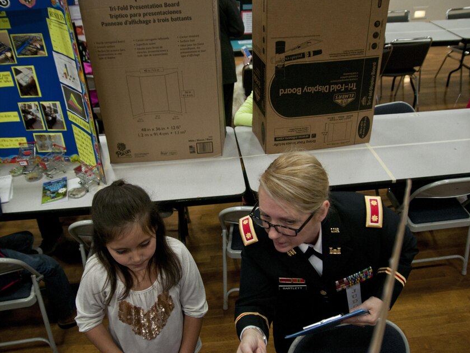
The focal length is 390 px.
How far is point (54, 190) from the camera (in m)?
2.078
